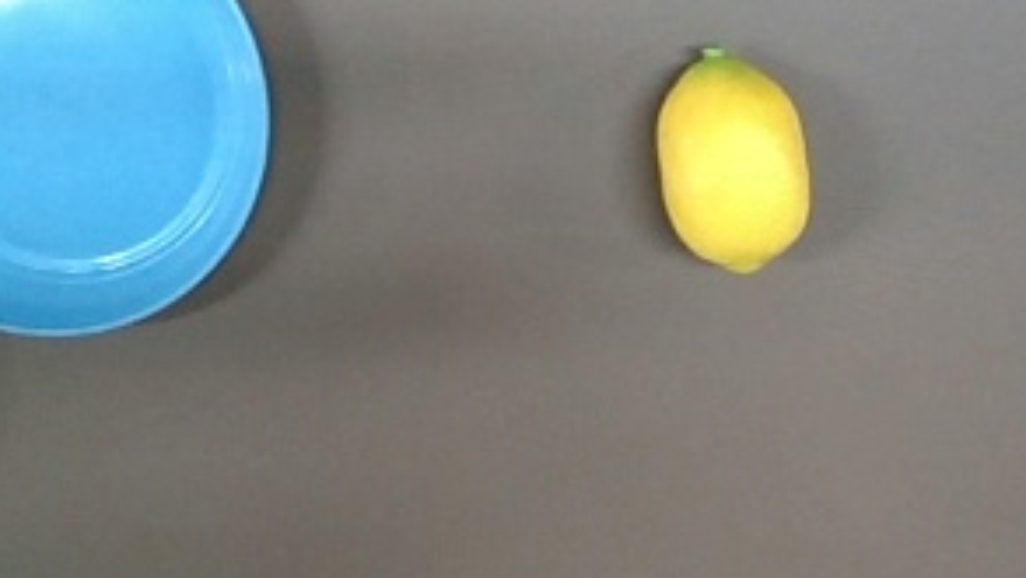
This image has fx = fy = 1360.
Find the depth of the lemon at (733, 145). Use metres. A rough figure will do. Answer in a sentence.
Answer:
The distance between the lens and the lemon at (733, 145) is 0.53 m.
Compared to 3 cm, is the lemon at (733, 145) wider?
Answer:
yes
